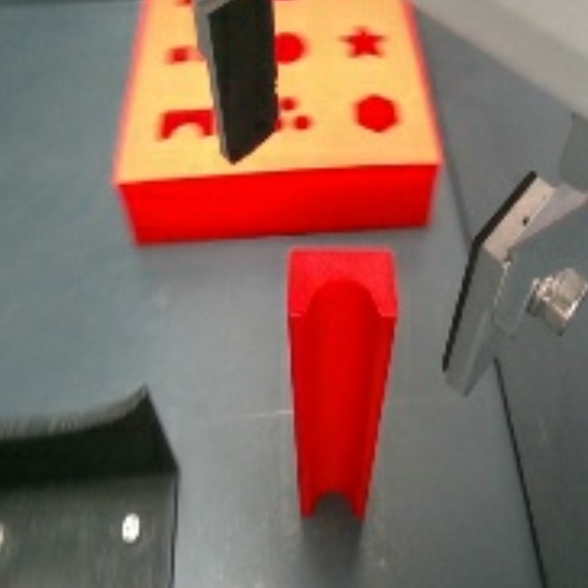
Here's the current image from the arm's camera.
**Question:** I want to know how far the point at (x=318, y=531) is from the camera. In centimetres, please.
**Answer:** Roughly 28.8 cm.

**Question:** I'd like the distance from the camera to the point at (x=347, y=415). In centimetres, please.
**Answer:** Roughly 23.8 cm.

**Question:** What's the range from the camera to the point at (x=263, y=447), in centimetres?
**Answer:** Roughly 31.4 cm.

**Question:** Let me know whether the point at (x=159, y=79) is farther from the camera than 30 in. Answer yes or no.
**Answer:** No.

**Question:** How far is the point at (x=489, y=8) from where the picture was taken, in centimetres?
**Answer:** Roughly 7.2 cm.

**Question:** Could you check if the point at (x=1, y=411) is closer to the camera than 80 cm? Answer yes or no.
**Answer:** Yes.

